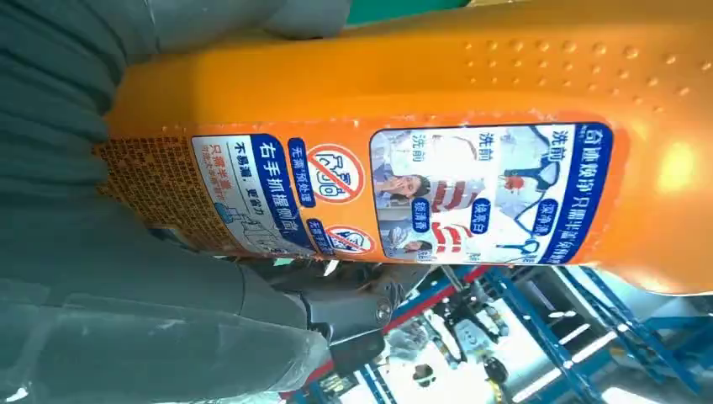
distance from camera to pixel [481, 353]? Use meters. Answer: Somewhere near 3.2 meters.
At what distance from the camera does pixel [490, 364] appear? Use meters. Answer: Its depth is about 3.2 meters.
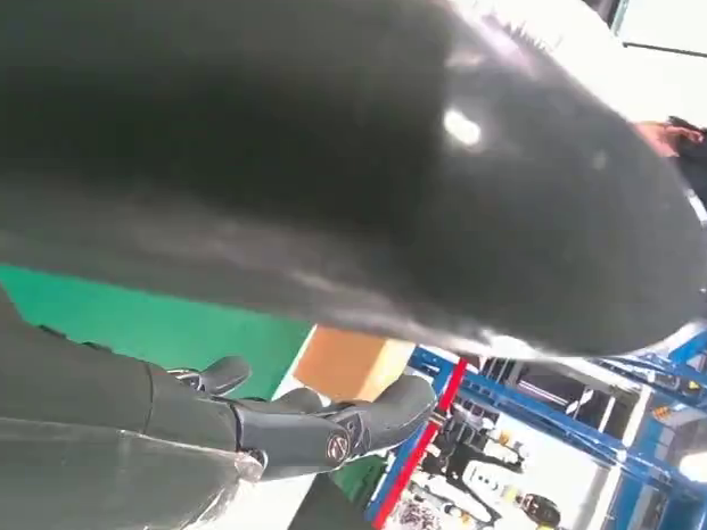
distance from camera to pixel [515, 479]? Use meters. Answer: Somewhere near 3.2 meters.
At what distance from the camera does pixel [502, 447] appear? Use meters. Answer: Its depth is about 3.4 meters.
